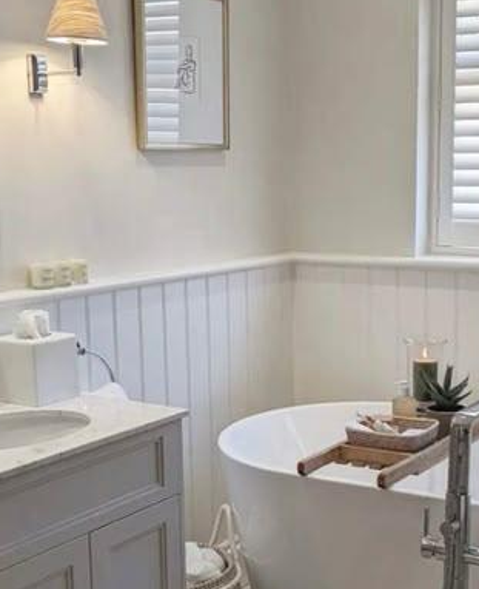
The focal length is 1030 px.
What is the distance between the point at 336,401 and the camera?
3.30 meters

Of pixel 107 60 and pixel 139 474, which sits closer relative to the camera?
pixel 139 474

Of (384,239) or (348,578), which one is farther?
(384,239)

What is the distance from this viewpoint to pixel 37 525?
189 cm

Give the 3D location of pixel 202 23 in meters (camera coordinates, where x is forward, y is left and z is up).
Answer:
(2.98, 0.10, 0.76)

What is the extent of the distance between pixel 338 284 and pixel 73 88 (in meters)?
1.10

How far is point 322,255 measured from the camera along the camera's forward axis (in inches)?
131

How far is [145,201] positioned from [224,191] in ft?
1.19

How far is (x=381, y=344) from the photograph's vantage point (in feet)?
10.5

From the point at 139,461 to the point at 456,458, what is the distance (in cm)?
65

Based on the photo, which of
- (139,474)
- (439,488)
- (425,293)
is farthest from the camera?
(425,293)

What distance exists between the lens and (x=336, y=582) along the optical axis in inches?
94.1

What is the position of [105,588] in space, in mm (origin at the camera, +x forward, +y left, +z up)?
(2033, 265, -583)

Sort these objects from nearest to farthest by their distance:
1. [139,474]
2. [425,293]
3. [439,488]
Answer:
[139,474] < [439,488] < [425,293]

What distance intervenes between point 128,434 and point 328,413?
1089mm

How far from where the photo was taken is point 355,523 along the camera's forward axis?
2.32m

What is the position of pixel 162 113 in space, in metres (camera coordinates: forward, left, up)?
(2.84, 0.20, 0.49)

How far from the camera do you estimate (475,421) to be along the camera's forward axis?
1870 millimetres

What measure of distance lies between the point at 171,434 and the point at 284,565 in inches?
21.0

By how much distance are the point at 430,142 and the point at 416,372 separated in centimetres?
112

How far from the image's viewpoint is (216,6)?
3.03 meters

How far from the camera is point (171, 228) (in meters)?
2.93

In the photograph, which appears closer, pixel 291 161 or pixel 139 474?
pixel 139 474
